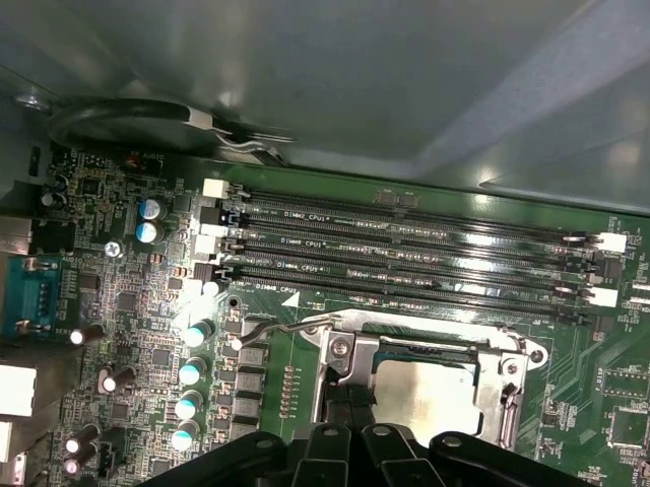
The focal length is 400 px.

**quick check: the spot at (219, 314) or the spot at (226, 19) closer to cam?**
Of the spot at (219, 314) and the spot at (226, 19), the shallower in depth is the spot at (226, 19).

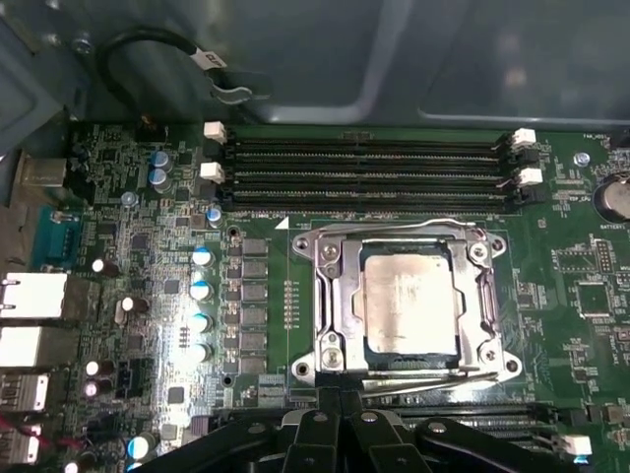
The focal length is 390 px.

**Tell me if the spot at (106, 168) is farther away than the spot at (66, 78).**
Yes

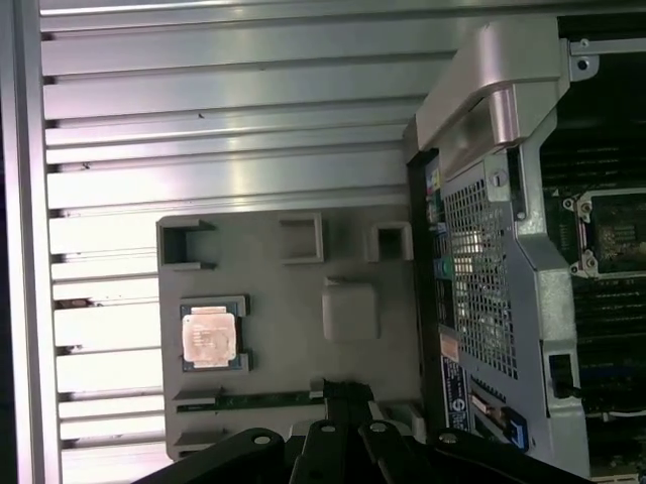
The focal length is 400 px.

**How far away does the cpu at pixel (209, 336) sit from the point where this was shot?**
The range from the camera to the cpu at pixel (209, 336) is 32.3 cm.

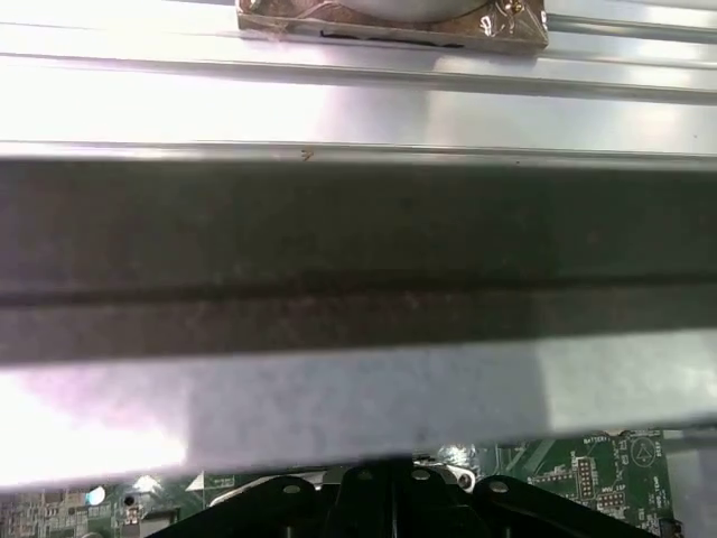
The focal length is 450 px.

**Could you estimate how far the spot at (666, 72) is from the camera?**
The z-distance from the camera to the spot at (666, 72) is 25.4 cm.

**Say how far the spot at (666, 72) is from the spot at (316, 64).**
The segment joining the spot at (666, 72) and the spot at (316, 64) has a length of 20.2 cm.

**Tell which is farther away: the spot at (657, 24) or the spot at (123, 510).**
Checking the spot at (657, 24) against the spot at (123, 510), the farther from the camera turns out to be the spot at (657, 24).

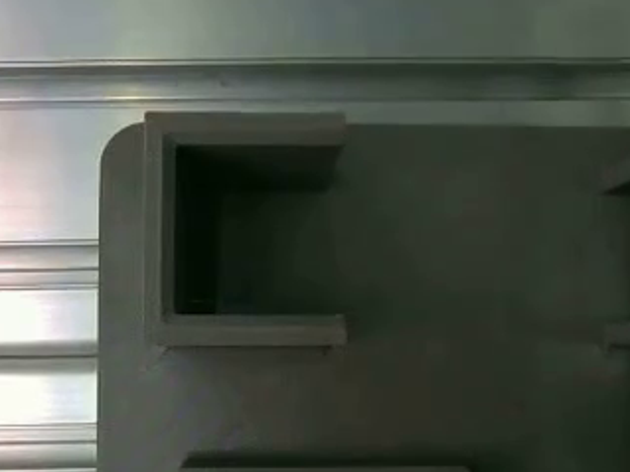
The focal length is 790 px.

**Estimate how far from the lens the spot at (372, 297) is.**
The camera is separated from the spot at (372, 297) by 16.6 cm.

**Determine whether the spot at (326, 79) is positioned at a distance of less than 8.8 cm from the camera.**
No

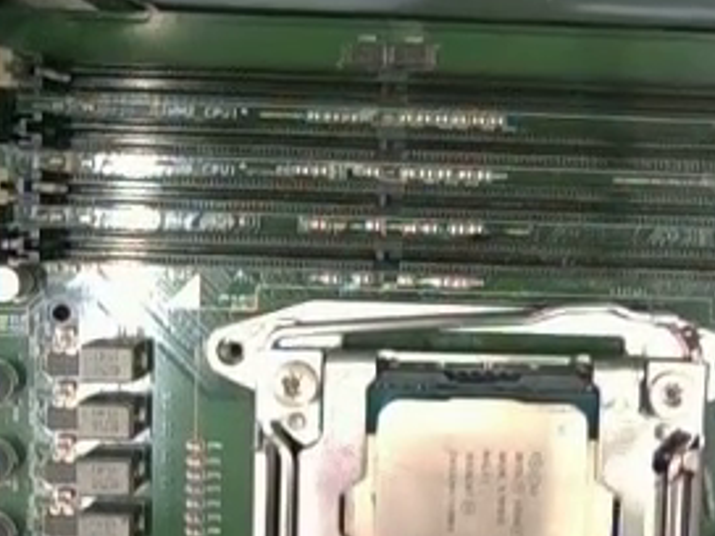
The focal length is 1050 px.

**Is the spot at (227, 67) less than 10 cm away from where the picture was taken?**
No

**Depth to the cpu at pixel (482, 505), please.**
Looking through the camera, the cpu at pixel (482, 505) is about 19.2 cm away.

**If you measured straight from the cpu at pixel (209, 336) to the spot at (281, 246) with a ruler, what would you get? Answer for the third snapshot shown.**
The distance from the cpu at pixel (209, 336) to the spot at (281, 246) is 9.4 cm.

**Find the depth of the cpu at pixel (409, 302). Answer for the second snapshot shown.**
The camera's distance to the cpu at pixel (409, 302) comes out to 17.4 cm.

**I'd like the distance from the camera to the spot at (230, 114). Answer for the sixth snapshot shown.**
The image puts the spot at (230, 114) at a depth of 19.7 cm.

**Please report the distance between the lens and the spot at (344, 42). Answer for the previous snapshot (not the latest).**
The spot at (344, 42) lies at roughly 17.9 cm from the camera.

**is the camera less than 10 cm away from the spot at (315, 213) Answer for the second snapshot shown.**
No

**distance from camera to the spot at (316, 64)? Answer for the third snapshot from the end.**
The z-distance from the camera to the spot at (316, 64) is 22.0 cm.

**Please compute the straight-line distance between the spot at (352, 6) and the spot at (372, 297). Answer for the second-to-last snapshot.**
The real-world distance between the spot at (352, 6) and the spot at (372, 297) is approximately 6.6 cm.

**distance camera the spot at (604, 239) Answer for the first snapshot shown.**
The spot at (604, 239) lies at roughly 15.0 cm from the camera.

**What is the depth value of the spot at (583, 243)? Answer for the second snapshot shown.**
The image puts the spot at (583, 243) at a depth of 19.4 cm.

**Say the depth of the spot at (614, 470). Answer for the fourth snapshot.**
The range from the camera to the spot at (614, 470) is 19.3 cm.

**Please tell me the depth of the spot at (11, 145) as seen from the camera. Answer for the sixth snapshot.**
Relative to the camera, the spot at (11, 145) sits at a depth of 18.8 cm.

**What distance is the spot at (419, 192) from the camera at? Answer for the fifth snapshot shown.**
Relative to the camera, the spot at (419, 192) sits at a depth of 17.0 cm.

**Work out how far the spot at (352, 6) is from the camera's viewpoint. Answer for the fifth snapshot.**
The spot at (352, 6) lies at roughly 18.1 cm from the camera.

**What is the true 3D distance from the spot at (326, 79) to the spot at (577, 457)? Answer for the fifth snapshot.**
The distance of the spot at (326, 79) from the spot at (577, 457) is about 9.8 cm.

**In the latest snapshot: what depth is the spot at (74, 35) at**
The range from the camera to the spot at (74, 35) is 19.9 cm.

